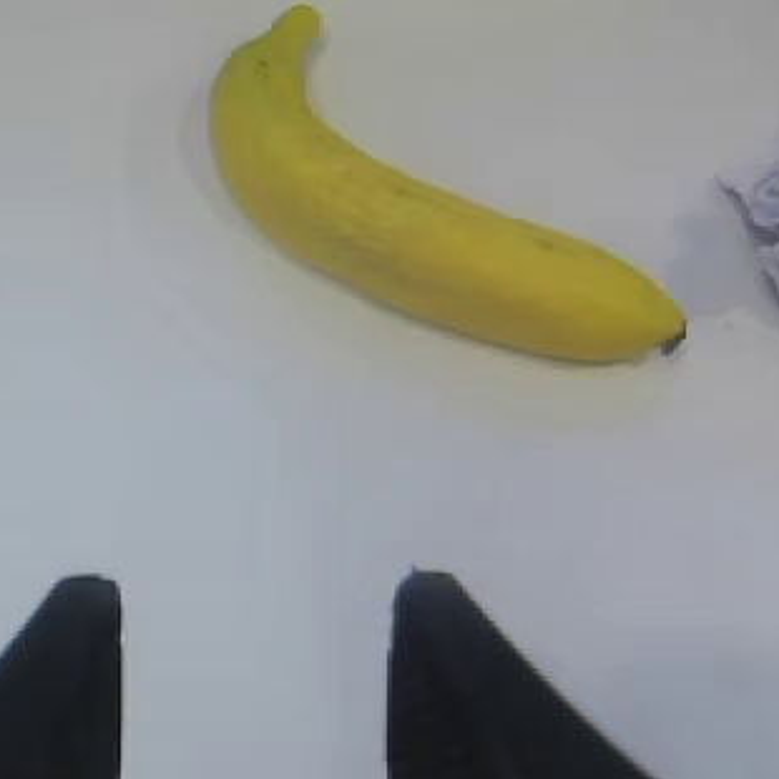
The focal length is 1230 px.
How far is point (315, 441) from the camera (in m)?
0.389
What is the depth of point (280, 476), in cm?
38.3
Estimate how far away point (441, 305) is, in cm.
39.7
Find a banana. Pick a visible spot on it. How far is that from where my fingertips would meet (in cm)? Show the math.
Where the fingertips would meet: at (257, 663), depth ≈ 12.0 cm
Banana: at (501, 280), depth ≈ 38.4 cm
Forward = object depth - fingertip depth = 38.4 - 12.0 = 26.4 cm
Right of the fingertips ≈ 8.1 cm
Down from the fingertips ≈ -5.0 cm
Straight-line distance = sqrt(forward^2 + right^2 + down^2) = sqrt(26.4^2 + 8.1^2 + (-5.0)^2) = 28.1 cm
